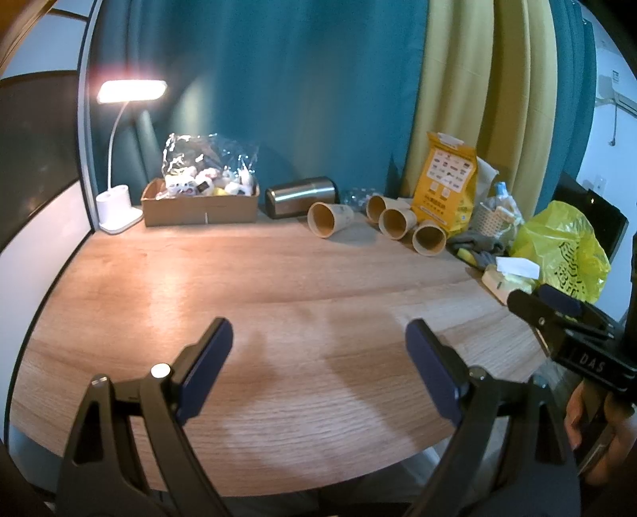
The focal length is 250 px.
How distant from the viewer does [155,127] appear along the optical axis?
39.3cm

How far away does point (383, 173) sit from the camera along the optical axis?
0.66 metres

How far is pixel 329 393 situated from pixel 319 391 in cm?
1.1

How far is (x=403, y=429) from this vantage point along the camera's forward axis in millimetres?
201

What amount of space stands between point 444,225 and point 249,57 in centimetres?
60.2

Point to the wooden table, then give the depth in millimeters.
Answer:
(239, 286), 348 millimeters

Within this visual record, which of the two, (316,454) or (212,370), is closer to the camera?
(212,370)

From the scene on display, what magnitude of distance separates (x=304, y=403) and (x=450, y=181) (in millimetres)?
555

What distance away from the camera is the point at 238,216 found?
1.616ft

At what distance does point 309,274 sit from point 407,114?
531mm

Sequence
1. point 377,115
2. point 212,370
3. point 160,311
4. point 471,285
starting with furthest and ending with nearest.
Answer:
point 377,115, point 471,285, point 160,311, point 212,370

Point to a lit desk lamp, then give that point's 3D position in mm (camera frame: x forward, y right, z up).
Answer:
(120,199), at (395, -427, 128)

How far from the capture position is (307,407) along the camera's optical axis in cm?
21.7

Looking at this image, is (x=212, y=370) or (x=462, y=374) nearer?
(x=462, y=374)

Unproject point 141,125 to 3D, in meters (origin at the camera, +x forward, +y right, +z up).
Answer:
(0.364, -0.371, 0.282)

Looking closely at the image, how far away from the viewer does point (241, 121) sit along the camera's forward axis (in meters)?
0.47

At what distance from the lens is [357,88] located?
19.15 inches

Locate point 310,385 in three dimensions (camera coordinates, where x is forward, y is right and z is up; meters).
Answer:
(0.238, -0.006, -0.138)

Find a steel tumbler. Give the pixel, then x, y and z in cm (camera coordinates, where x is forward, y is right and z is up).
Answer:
[303,197], at (53.2, -2.9, 13.5)

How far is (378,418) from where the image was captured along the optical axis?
21.2cm
